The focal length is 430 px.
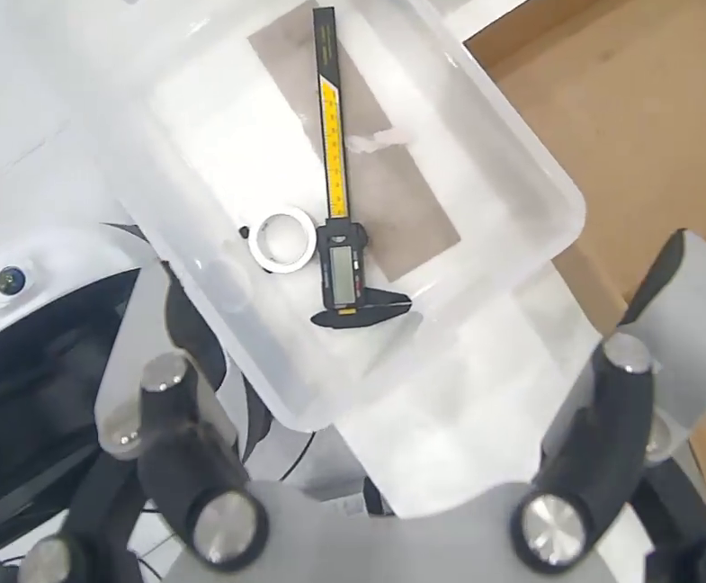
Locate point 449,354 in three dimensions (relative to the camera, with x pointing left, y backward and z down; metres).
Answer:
(-0.072, -0.320, 0.047)

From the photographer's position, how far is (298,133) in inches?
12.38

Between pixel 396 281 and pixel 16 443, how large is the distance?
2.564ft

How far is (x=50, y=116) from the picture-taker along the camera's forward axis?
108.7 centimetres

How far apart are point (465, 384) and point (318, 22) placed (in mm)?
287

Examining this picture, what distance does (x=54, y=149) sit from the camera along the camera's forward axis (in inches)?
43.01

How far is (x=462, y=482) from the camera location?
0.33 m

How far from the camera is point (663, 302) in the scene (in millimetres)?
82

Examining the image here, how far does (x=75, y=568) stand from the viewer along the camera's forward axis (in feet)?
0.24

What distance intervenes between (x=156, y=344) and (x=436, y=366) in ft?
0.83

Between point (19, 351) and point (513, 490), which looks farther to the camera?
point (19, 351)

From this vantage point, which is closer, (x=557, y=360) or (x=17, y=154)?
(x=557, y=360)

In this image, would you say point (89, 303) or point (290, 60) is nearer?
point (290, 60)

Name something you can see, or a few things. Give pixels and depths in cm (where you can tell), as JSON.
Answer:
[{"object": "white ring", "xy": [283, 239]}, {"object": "yellow-and-black caliper", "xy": [331, 168], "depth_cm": 30.7}]

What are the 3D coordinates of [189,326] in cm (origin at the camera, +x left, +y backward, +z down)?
(3.9, -11.0, 0.8)

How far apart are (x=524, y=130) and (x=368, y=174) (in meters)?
0.13

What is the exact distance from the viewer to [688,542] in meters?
0.07

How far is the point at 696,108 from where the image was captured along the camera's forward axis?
276 millimetres
